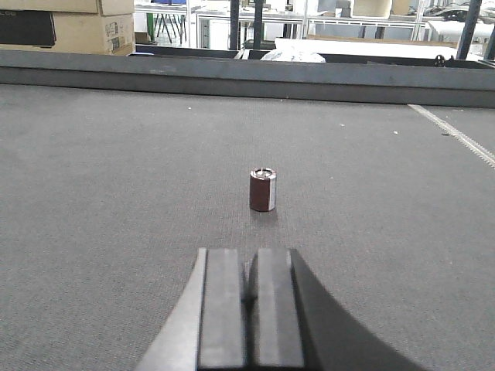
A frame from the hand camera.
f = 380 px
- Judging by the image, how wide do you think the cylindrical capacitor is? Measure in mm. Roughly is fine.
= 29
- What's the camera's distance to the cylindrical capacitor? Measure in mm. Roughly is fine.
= 422
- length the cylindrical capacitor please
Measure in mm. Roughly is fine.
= 49
